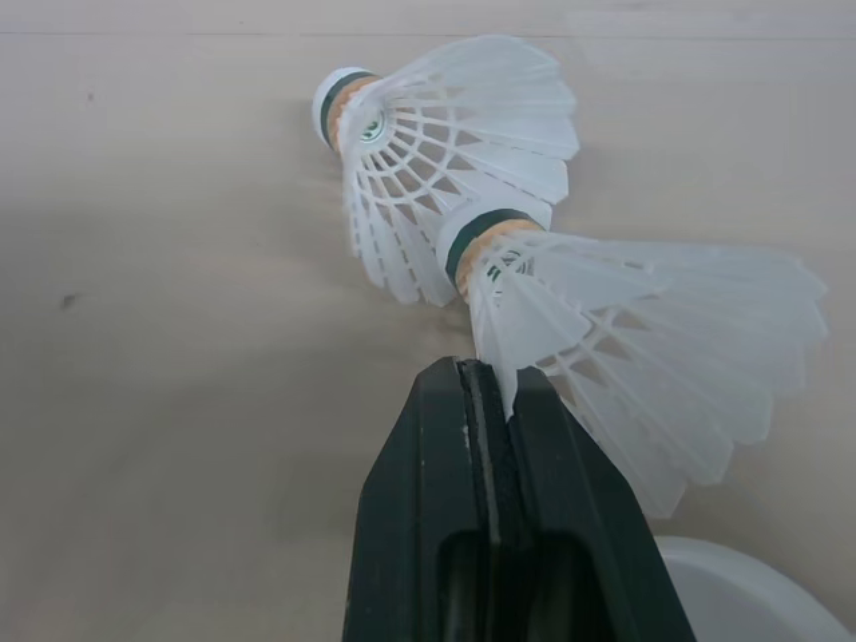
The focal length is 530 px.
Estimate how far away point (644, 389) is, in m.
0.102
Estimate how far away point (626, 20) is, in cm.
24.7
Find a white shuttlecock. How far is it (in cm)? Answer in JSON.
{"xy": [471, 121], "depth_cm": 14.9}
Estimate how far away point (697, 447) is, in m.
0.099
